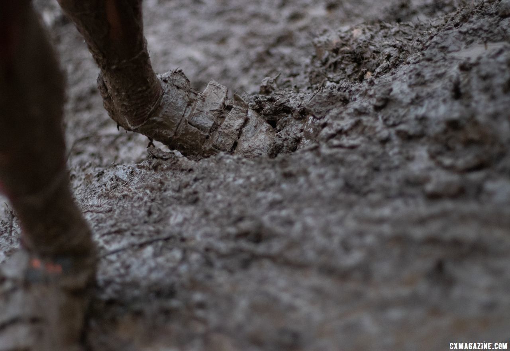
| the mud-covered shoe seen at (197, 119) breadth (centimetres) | 10.5 |
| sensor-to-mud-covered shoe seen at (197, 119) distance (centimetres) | 63.9 |
